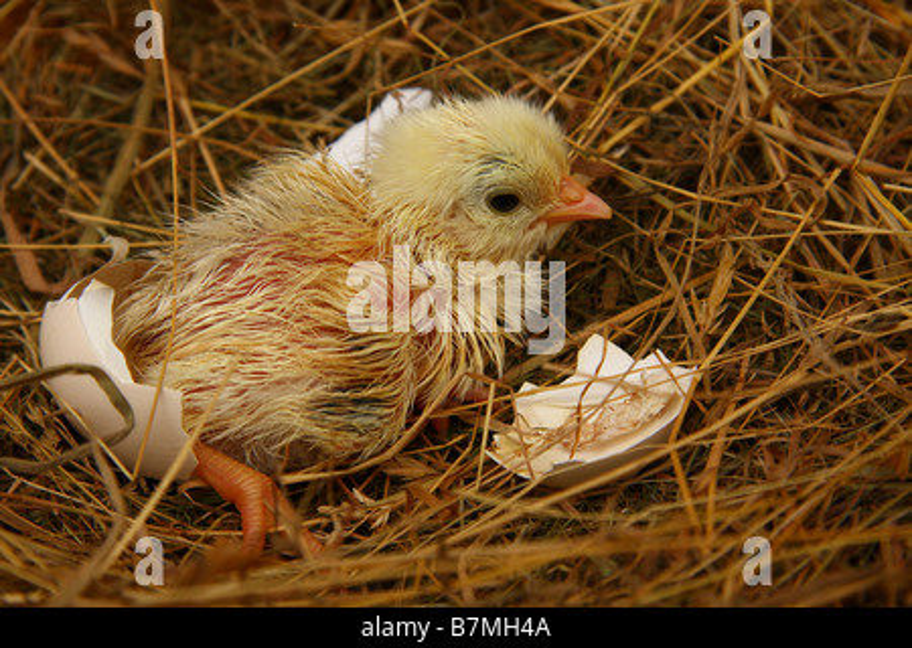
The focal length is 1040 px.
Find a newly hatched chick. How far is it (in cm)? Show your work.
Position in the image: (300, 288)
Opposite edges: (187, 414), (552, 118)
Apparent size = √((552 − 187)² + (414 − 118)²) = 470 px
Actual size ≈ 7.5 cm
Distance from the camera = focal length × actual size / apparent size = 1040 × 7.5 / 470 = 16.6 cm
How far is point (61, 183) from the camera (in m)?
0.205
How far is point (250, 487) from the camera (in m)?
0.162
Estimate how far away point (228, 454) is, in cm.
16.8
